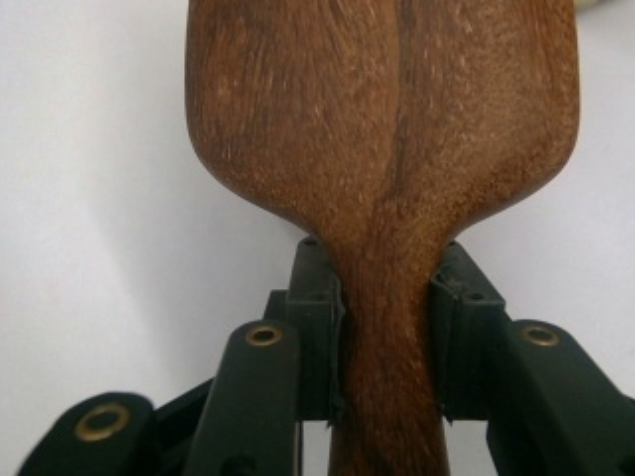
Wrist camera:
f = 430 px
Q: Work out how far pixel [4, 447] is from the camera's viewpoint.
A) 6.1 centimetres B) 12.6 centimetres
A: B
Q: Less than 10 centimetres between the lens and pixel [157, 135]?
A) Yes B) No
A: B
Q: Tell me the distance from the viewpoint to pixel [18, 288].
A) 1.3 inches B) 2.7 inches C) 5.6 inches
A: C
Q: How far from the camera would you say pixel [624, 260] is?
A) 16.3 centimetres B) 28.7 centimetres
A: A
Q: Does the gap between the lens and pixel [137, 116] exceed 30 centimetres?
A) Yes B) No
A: B
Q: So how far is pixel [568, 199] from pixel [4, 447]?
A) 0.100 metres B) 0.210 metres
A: B
